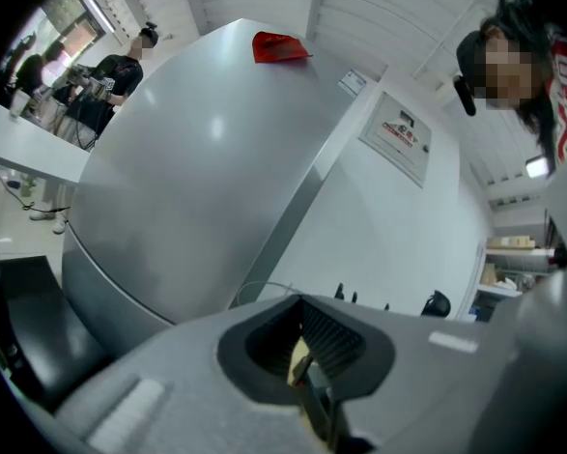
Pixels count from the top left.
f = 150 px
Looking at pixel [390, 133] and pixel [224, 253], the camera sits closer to pixel [224, 253].
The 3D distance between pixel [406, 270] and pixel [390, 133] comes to 69.1 centimetres.
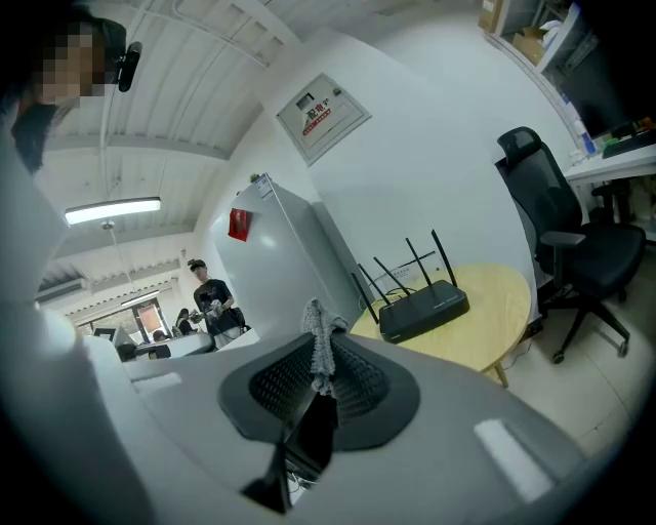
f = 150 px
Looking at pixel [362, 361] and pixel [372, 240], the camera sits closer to pixel [362, 361].
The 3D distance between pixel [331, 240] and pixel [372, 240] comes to 34.9 centimetres.
